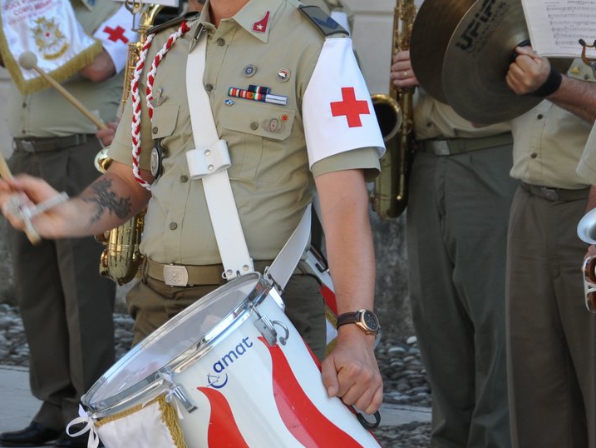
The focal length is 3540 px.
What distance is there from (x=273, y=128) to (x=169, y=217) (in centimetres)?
34

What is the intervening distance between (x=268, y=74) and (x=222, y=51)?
0.21 m

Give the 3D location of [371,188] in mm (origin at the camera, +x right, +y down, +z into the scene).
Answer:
(362, -173, 17401)

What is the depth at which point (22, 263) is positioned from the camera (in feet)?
53.6

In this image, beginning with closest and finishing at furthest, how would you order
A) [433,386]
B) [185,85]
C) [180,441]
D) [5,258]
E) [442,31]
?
[180,441] → [185,85] → [442,31] → [433,386] → [5,258]

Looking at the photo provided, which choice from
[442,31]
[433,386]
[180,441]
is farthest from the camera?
[433,386]

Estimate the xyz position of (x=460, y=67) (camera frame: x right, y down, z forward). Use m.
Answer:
(0.50, -0.48, 10.89)

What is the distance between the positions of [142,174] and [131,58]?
9.83 ft

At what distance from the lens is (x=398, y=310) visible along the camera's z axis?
66.9 feet

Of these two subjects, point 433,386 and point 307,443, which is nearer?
point 307,443

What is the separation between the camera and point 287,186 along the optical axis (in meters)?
8.36

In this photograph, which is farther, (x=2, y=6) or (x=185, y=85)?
(x=2, y=6)

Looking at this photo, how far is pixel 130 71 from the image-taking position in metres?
9.72

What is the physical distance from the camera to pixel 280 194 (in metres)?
8.35

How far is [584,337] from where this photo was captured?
1114cm

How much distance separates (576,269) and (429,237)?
10.5 feet

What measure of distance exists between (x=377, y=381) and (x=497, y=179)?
6441 mm

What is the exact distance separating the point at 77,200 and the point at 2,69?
13.8m

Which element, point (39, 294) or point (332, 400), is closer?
point (332, 400)

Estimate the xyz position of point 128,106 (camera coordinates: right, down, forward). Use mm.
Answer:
(-431, -299, 8996)

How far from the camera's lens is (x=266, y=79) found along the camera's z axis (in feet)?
27.4

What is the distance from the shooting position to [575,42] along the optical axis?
9186 millimetres

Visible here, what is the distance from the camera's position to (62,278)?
16052 millimetres
